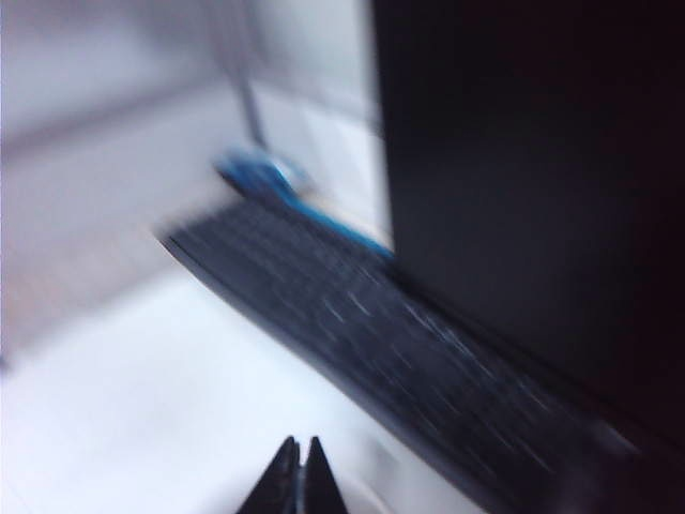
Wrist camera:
1. The spot at (517,170) closer than the spot at (320,89)? Answer yes or no.
yes
2. How far is the spot at (391,97) from where the picture was taken, in mm?
243 mm
3. How far does the spot at (475,108) sit from the spot at (23,298), in mm?
593 mm
4. Going by depth from the camera, is the spot at (23,298) the nearer one relative to the spot at (475,108)? Answer yes or no.
no
